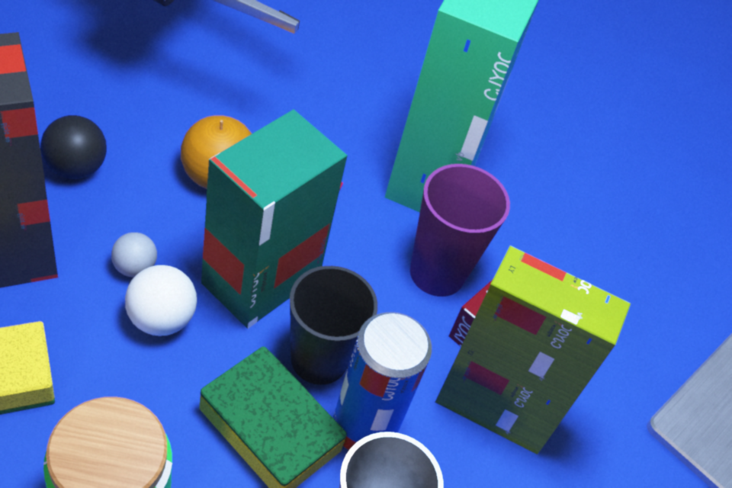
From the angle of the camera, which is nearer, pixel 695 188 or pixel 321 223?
pixel 321 223

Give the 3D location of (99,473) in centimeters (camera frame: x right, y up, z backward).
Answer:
(-17.2, -14.8, -63.5)

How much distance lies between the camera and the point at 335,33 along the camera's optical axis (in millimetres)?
1066

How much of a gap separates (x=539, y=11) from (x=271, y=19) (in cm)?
43.1

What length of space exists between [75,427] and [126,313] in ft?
0.585

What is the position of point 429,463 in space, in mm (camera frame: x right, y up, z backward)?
(43, -148, -664)

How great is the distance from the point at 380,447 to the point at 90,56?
0.532 m

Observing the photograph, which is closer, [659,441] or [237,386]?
[237,386]

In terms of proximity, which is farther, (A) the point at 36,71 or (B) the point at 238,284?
(A) the point at 36,71

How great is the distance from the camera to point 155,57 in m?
0.999

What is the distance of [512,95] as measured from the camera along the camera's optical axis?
105.5cm

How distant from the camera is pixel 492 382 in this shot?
758mm

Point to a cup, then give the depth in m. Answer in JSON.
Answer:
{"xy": [450, 244], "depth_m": 0.807}

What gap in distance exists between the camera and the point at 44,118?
0.927 meters

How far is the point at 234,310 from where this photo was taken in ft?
2.710

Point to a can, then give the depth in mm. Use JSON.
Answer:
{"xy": [382, 376], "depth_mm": 674}

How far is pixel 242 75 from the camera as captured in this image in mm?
1005

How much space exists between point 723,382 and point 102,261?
549 mm

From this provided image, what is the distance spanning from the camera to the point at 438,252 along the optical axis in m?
0.823
